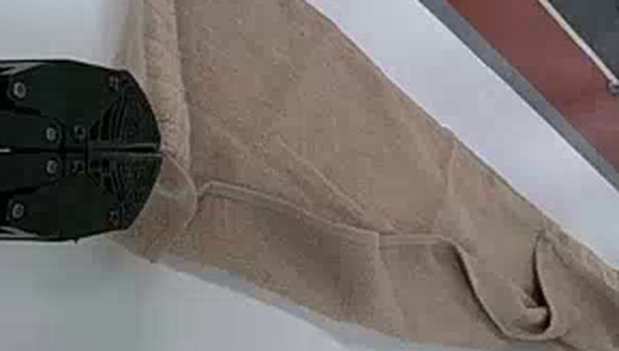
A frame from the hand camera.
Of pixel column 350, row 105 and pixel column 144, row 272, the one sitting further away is pixel column 350, row 105.
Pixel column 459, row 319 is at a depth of 45.6 cm.
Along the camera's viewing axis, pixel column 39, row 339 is 25.9 cm out.
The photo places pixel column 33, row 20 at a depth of 30.0 cm.
